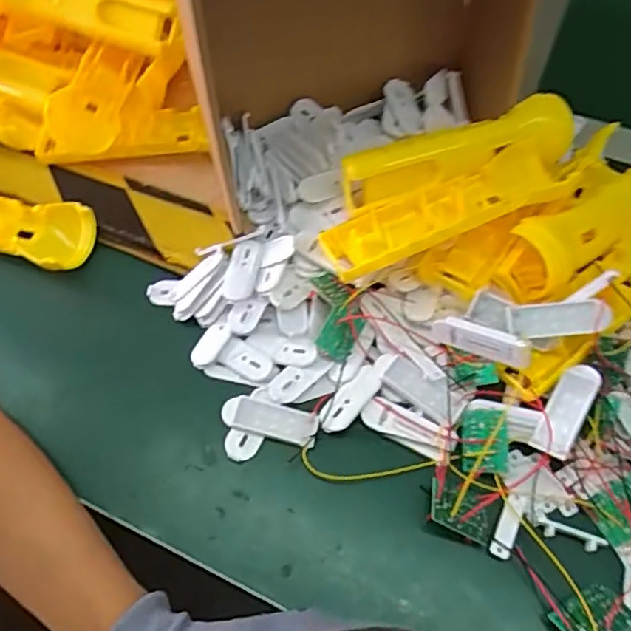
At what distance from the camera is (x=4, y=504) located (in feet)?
0.976

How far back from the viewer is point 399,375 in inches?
14.21

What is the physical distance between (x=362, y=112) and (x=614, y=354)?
23.4 cm

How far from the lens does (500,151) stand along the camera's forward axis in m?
0.382

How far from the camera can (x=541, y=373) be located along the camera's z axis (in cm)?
35.5

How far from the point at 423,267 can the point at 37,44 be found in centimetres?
37.9

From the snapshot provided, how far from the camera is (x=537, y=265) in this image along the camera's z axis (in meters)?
0.368

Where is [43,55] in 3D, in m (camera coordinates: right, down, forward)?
(-0.233, -0.223, 0.496)

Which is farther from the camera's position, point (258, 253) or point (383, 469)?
point (258, 253)

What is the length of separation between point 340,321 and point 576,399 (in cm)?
14.3

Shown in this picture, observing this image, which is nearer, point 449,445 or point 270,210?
point 449,445

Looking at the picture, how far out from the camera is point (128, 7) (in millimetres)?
435

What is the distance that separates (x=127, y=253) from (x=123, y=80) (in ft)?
0.511

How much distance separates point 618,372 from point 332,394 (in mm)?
172

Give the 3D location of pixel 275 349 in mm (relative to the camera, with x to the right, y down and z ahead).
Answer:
(-25, 21, 377)

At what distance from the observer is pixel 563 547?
0.323 meters

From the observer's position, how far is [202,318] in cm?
39.0

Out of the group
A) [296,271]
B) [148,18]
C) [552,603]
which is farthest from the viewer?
[148,18]

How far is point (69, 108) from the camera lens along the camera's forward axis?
42.2cm

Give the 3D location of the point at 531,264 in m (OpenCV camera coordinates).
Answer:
(0.135, -0.032, 0.370)

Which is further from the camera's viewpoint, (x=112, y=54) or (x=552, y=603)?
(x=112, y=54)

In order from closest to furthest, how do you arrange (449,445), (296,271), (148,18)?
1. (449,445)
2. (296,271)
3. (148,18)

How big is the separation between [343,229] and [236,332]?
96mm
